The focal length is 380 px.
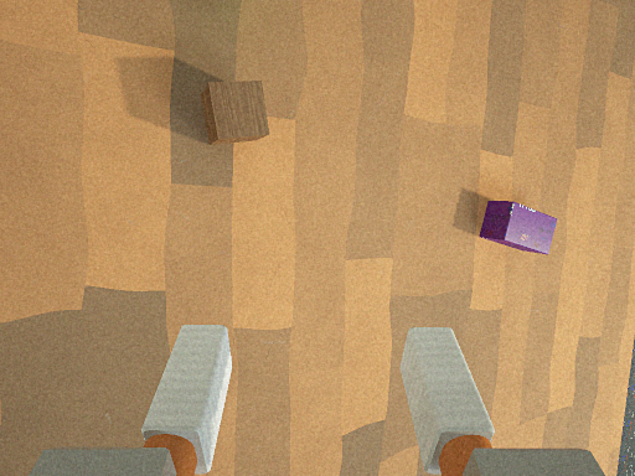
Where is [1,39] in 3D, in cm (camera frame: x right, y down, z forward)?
(-19.1, -12.0, 23.2)

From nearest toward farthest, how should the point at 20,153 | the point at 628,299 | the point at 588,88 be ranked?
the point at 20,153, the point at 588,88, the point at 628,299

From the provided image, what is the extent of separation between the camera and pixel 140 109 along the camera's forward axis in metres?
0.267

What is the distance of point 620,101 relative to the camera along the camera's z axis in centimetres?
49.3

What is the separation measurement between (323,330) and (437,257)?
142 millimetres

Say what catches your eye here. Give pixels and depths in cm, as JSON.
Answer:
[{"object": "cube", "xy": [235, 112], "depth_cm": 25.8}, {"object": "box", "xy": [517, 227], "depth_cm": 39.1}]

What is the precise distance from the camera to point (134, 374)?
0.931 ft

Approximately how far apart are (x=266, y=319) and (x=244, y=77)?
7.64 inches

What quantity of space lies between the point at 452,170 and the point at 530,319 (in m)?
0.220

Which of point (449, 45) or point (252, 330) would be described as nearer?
point (252, 330)

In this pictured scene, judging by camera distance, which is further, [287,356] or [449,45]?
[449,45]

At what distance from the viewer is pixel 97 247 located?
0.869ft

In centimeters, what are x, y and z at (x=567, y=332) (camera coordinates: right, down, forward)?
(32.5, 12.3, 49.9)

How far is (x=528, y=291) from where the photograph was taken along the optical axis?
45.8cm

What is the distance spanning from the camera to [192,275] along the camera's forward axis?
294mm

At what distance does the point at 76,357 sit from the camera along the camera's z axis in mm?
267

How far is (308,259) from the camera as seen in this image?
33.3cm

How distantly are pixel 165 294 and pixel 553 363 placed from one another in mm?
482
